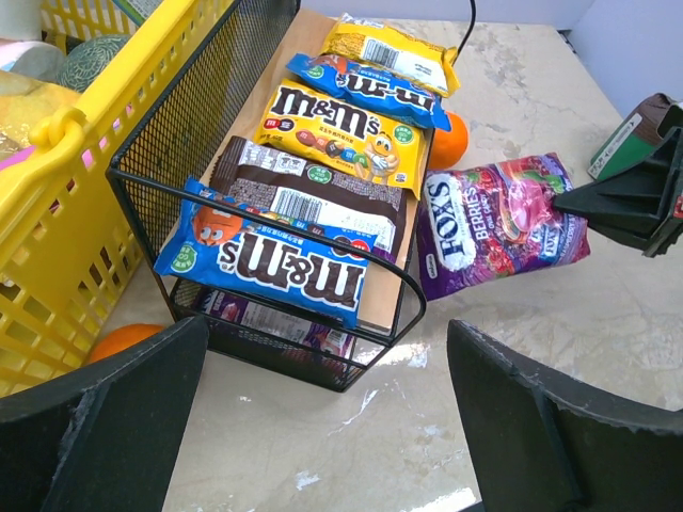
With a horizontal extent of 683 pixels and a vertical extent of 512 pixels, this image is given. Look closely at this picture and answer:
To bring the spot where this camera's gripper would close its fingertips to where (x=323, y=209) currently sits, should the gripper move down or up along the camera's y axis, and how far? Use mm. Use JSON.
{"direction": "up", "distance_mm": 57}

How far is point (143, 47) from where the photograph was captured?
226mm

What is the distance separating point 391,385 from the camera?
41.6 cm

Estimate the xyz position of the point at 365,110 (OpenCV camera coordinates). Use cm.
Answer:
(1.3, -11.3, 31.6)

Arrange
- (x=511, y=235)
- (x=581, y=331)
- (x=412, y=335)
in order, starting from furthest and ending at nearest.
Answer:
(x=581, y=331), (x=412, y=335), (x=511, y=235)

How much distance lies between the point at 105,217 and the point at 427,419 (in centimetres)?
33.3

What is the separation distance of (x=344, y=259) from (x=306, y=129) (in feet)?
0.356

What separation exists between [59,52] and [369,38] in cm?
30.6

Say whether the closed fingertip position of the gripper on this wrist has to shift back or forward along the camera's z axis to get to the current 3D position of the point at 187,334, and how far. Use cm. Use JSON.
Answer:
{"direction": "back", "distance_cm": 2.1}

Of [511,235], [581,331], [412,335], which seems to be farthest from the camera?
[581,331]

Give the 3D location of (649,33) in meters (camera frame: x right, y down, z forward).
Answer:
(0.539, -0.404, 0.737)

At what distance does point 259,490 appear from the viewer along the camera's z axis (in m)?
0.347

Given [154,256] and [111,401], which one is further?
[154,256]

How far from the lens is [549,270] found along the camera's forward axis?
535 mm

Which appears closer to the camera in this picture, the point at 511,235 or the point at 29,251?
the point at 29,251

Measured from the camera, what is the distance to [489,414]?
0.353 ft

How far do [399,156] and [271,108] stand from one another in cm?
10.1

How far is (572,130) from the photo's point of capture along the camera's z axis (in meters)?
0.689

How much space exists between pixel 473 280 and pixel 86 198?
29.5 centimetres

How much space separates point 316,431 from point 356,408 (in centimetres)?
4.4

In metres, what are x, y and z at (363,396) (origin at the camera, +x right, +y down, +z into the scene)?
(0.015, 0.133, 0.404)

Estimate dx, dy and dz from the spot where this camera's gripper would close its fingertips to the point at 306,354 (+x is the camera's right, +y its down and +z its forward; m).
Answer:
(-0.025, 0.051, 0.183)

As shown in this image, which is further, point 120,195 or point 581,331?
point 581,331

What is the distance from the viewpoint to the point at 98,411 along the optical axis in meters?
0.080

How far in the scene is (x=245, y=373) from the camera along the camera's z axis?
0.387 meters

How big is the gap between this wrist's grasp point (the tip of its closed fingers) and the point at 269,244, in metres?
0.103

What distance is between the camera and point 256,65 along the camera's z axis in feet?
1.048
